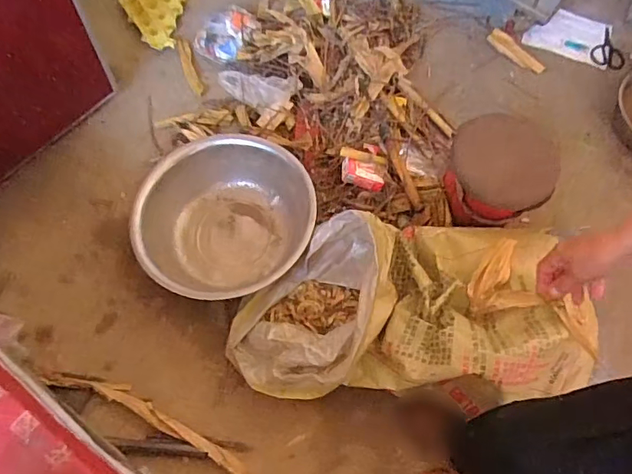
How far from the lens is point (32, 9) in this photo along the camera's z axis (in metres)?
1.193

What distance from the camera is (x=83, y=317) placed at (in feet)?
3.679

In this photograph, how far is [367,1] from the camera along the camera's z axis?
5.438 ft

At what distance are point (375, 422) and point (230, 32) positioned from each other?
1.119m

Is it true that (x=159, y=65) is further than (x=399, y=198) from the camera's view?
Yes

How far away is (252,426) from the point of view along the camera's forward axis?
1039mm

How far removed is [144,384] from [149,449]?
5.10 inches

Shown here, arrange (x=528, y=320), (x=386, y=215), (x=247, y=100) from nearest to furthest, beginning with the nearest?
(x=528, y=320) → (x=386, y=215) → (x=247, y=100)

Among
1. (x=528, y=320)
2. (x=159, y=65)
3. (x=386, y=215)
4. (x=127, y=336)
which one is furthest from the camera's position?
(x=159, y=65)

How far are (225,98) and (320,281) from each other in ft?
2.044

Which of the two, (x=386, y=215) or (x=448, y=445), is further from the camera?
(x=386, y=215)

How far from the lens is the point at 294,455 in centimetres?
101.5

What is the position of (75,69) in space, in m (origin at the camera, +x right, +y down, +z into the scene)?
(-0.641, -0.447, 1.342)

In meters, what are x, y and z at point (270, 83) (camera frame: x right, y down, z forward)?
(-0.124, -0.417, 1.358)

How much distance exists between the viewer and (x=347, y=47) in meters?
1.477

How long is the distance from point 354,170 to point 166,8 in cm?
85.4

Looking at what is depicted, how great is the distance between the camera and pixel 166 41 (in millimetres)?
1537

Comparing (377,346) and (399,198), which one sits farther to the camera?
(399,198)

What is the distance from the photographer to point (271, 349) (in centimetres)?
106.6

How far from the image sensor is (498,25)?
157.0cm

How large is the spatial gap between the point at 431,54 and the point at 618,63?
0.563 meters

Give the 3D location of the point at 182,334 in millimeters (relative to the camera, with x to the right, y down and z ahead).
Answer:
(-302, 219, 1132)

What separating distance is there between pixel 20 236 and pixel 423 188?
3.293 feet
